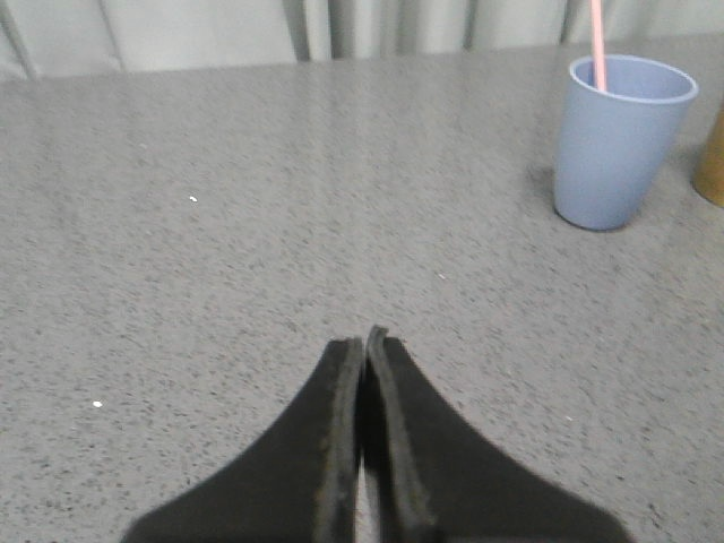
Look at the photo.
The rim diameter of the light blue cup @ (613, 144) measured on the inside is 7.2 cm.
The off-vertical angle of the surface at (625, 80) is 6 deg.
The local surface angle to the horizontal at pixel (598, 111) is 84 deg.
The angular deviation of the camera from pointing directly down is 49 deg.
